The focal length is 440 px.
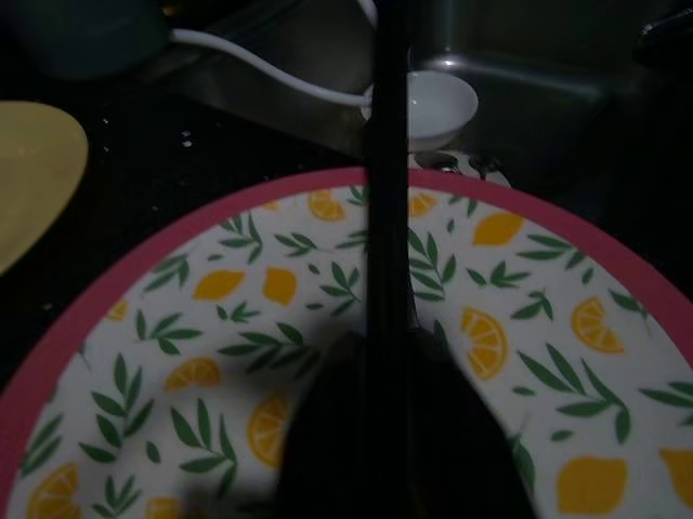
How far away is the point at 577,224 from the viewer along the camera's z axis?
0.158 meters

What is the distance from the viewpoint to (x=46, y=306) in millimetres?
184

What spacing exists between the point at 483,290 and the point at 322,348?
60 mm

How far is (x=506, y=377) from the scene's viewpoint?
0.438 feet

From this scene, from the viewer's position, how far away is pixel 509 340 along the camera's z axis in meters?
0.141

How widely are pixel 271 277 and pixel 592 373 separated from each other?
112 mm

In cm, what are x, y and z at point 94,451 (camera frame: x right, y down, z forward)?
(-7.8, 5.8, 13.2)

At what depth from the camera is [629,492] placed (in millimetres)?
111

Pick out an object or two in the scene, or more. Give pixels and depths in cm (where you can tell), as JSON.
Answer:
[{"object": "dark handle", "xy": [387, 163]}, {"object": "plate", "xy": [195, 323], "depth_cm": 15.7}]

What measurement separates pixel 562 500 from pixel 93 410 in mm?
141

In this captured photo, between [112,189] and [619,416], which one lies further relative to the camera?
[112,189]

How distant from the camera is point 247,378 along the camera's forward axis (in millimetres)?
141

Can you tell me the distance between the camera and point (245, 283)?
16.5 cm

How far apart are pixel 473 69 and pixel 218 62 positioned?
0.388 m

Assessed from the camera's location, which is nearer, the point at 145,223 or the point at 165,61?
the point at 145,223

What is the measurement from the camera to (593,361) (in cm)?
13.2

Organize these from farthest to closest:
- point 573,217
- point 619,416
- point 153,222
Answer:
point 153,222
point 573,217
point 619,416

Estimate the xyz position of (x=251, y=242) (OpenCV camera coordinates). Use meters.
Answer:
(-0.040, -0.008, 0.176)
